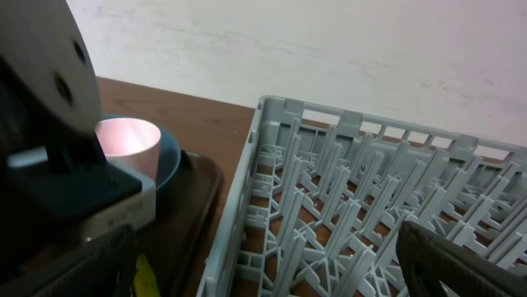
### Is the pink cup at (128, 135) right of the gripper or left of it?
Left

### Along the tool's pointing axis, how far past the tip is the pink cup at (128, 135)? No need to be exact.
Approx. 21cm

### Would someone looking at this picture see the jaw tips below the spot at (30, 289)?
No

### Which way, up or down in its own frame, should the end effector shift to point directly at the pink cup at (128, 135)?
Down

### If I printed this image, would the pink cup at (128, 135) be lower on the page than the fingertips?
No

